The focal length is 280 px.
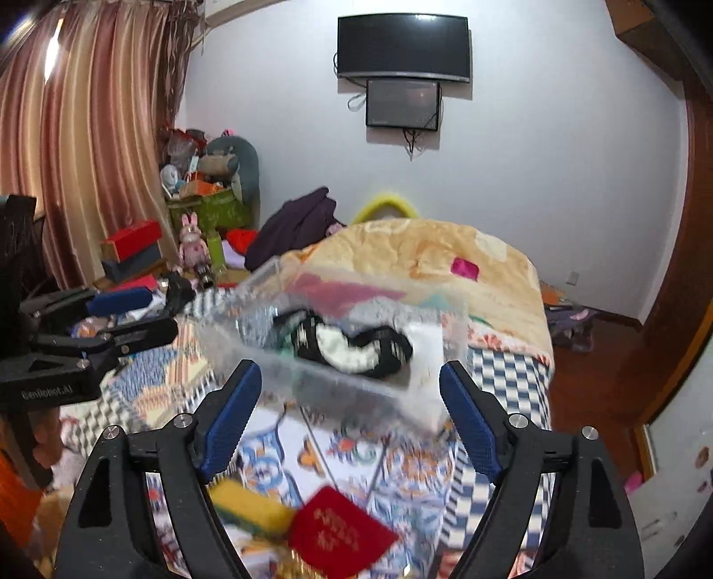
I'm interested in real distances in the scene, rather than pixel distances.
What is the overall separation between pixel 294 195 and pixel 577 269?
195.0cm

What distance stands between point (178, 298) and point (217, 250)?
1.337ft

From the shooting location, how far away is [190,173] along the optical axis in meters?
1.492

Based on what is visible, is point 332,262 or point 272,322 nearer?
point 272,322

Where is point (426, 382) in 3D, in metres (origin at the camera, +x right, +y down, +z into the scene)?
(0.074, 0.082, 0.244)

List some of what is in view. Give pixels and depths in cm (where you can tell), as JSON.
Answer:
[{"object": "black strappy garment", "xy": [356, 342]}, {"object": "red pouch", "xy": [342, 535]}, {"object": "bunched peach blanket", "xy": [423, 253], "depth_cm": 79.1}]

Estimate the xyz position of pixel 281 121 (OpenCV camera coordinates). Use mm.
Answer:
(-430, -1121, 1483)

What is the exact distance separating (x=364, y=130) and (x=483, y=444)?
1656 millimetres

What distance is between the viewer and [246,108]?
1484 millimetres

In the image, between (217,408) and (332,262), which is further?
(332,262)

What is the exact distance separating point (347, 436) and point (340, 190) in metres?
1.599

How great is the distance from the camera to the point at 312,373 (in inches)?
8.31

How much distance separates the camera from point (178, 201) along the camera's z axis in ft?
4.766

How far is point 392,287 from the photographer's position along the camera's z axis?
0.325 meters

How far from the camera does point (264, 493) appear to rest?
181 millimetres

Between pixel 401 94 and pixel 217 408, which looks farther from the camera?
pixel 401 94

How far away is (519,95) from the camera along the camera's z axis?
3.196ft

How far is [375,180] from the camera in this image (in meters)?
1.525
